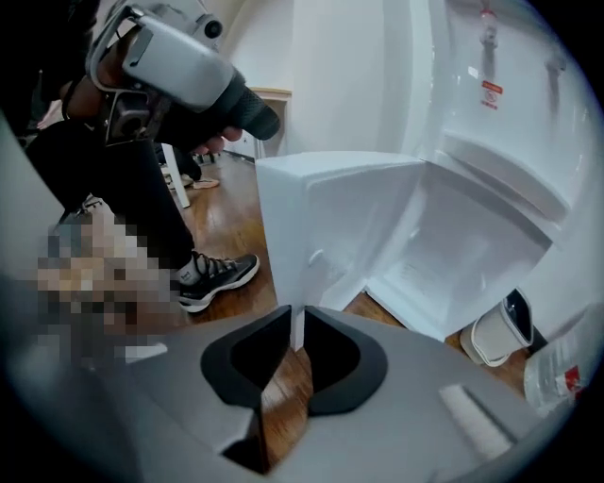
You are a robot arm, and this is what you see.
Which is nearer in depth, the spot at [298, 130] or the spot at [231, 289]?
The spot at [231, 289]
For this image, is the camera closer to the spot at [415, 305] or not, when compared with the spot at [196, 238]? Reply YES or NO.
YES
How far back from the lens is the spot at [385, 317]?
32.4 centimetres
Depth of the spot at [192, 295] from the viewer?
30.6 centimetres
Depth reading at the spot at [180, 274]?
29.1 centimetres
